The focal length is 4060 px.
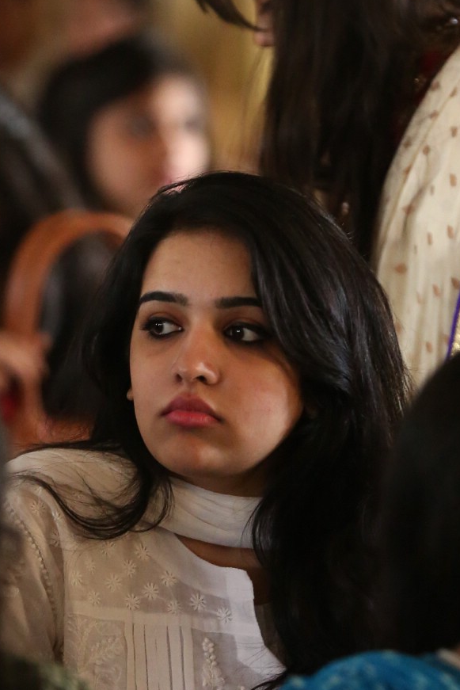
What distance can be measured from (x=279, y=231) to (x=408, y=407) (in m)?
0.22

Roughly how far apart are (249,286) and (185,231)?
12 centimetres

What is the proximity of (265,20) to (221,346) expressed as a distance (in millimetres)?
945

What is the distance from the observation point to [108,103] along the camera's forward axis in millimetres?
8278

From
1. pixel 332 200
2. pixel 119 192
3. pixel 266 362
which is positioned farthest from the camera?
pixel 119 192

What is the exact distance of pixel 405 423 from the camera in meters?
2.93

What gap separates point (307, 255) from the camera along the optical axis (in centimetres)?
377

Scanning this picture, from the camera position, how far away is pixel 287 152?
4543 mm

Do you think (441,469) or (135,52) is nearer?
(441,469)

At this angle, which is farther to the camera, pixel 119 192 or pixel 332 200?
pixel 119 192

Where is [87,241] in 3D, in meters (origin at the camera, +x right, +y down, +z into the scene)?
(-0.24, -0.17, 6.78)

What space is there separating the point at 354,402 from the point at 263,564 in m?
0.18

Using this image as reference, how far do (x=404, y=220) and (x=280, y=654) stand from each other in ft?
2.99

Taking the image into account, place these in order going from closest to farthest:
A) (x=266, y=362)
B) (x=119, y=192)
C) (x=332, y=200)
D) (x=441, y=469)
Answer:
(x=441, y=469), (x=266, y=362), (x=332, y=200), (x=119, y=192)

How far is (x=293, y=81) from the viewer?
4453mm

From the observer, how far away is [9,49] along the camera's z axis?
46.1ft

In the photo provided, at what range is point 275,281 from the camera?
12.2 feet

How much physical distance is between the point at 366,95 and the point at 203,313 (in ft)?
2.69

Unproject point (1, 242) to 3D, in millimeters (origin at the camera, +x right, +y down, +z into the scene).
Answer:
(-379, -169, 6720)

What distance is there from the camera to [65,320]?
21.9ft

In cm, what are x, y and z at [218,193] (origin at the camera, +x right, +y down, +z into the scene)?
(-1, -14, 383)

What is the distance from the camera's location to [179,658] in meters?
3.70

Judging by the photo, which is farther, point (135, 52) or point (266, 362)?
point (135, 52)
